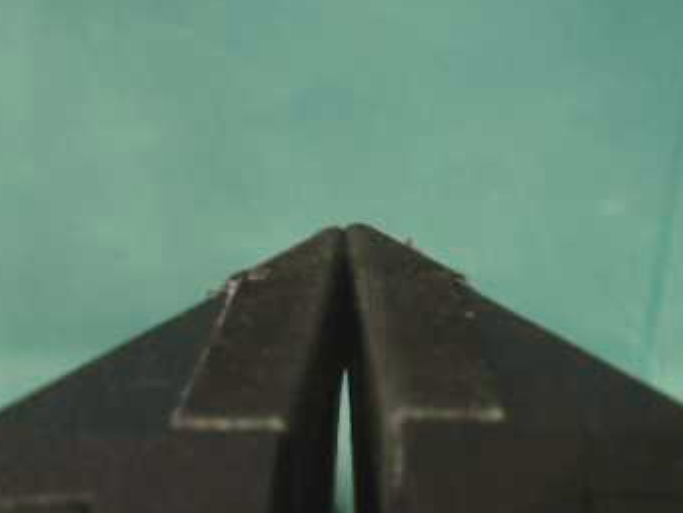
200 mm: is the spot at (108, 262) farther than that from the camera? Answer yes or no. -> yes
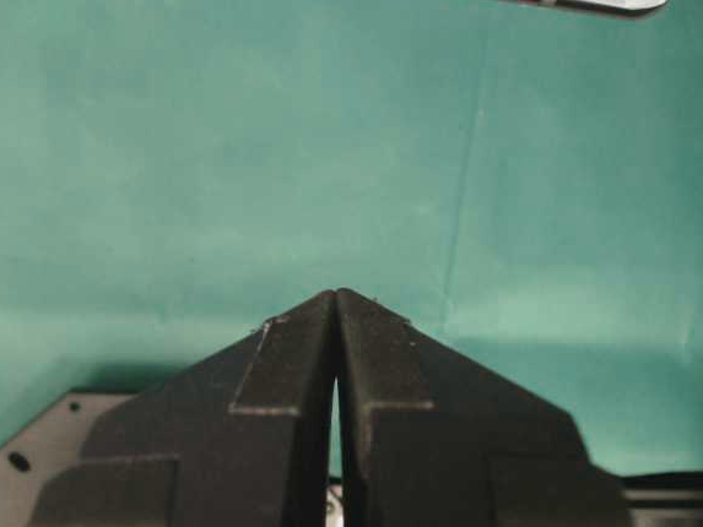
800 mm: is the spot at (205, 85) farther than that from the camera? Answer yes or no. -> no
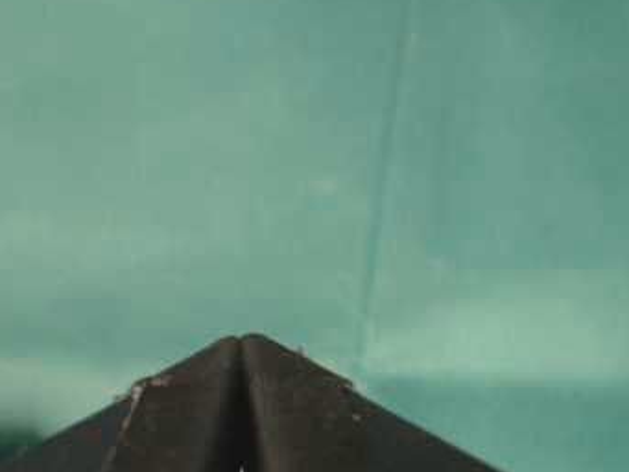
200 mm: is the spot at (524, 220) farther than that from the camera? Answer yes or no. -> yes
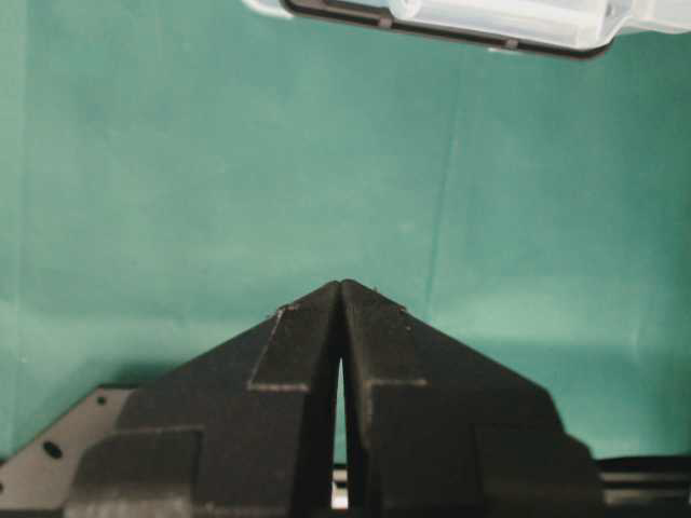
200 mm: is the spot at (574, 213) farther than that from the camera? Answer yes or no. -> yes
